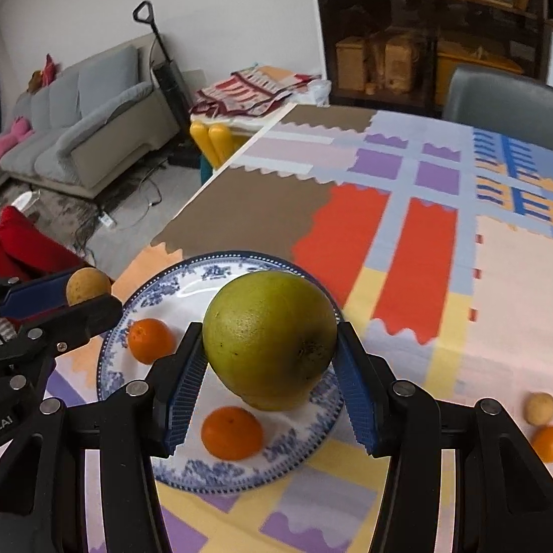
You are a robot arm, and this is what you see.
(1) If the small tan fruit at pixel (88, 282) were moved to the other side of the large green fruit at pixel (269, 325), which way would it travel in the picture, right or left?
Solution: right
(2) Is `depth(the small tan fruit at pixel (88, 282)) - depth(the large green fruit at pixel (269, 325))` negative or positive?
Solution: positive
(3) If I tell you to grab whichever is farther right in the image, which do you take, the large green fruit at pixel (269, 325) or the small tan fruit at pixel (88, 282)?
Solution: the large green fruit
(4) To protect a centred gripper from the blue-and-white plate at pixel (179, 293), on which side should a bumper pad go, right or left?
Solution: left
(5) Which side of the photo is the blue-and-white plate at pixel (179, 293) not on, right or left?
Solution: right
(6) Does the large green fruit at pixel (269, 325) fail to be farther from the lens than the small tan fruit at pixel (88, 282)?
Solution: yes
